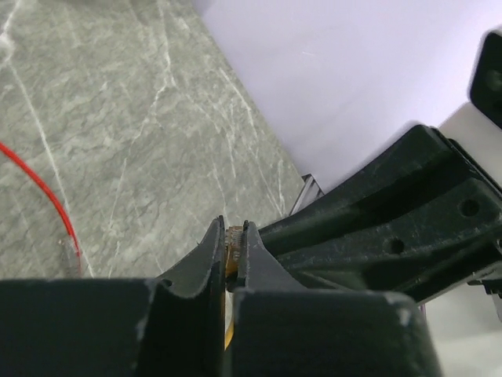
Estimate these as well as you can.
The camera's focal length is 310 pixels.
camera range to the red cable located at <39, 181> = 30 cm
